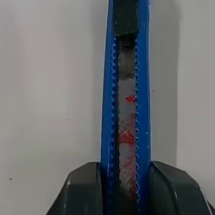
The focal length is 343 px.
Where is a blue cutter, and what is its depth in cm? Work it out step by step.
Position in the image: (124, 116)
Endpoints: (102, 126), (149, 127)
Size in pixels = sqrt((149 - 102)**2 + (127 - 126)**2) = 47 px
Real size ~ 1.4 cm
Depth = focal length * real size / size in pixels = 343 * 1.4 / 47 = 10.2 cm
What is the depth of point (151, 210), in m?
0.086
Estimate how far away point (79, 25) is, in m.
0.127
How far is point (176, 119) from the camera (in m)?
0.105
